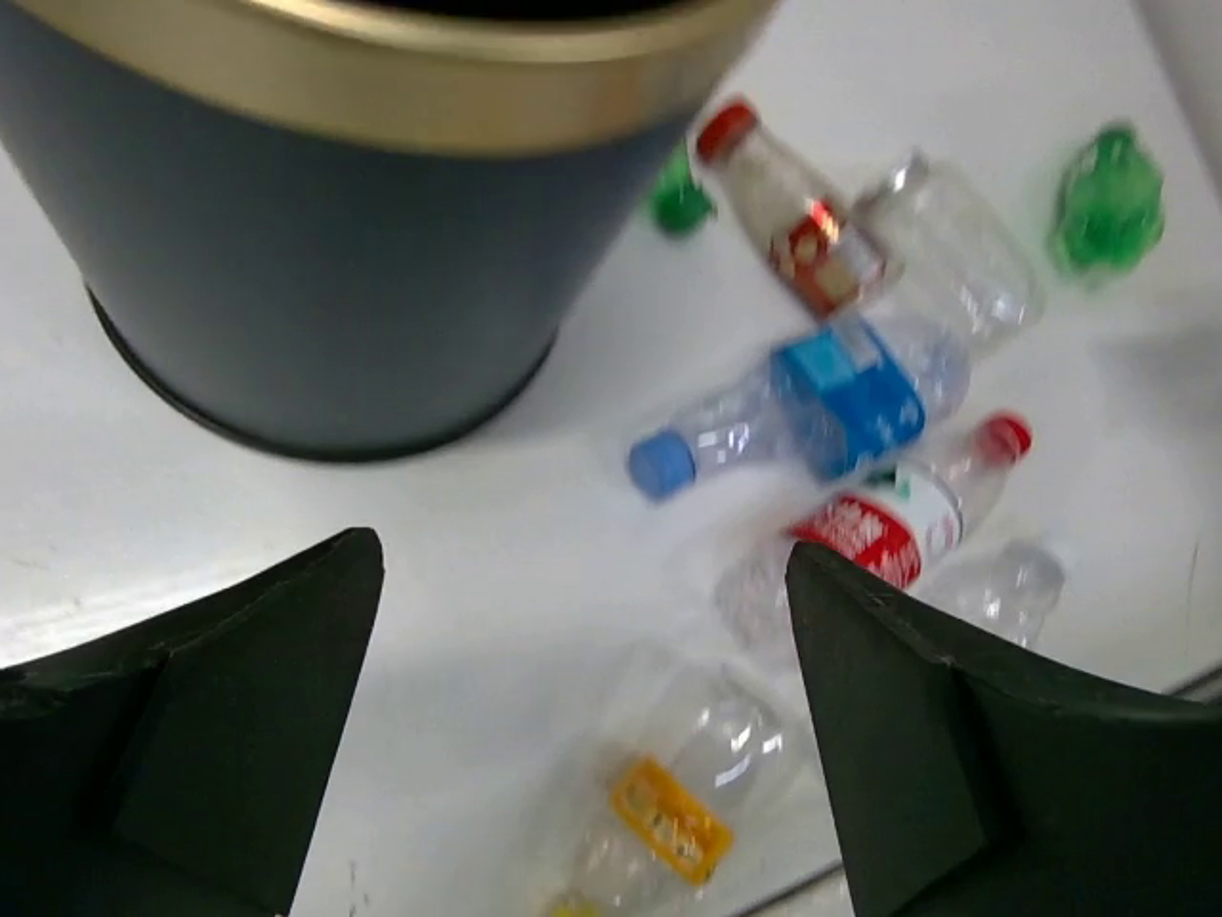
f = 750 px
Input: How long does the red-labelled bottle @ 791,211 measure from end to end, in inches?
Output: 5.7
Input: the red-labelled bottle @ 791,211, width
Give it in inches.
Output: 2.1
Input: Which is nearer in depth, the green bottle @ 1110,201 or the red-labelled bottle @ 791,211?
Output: red-labelled bottle
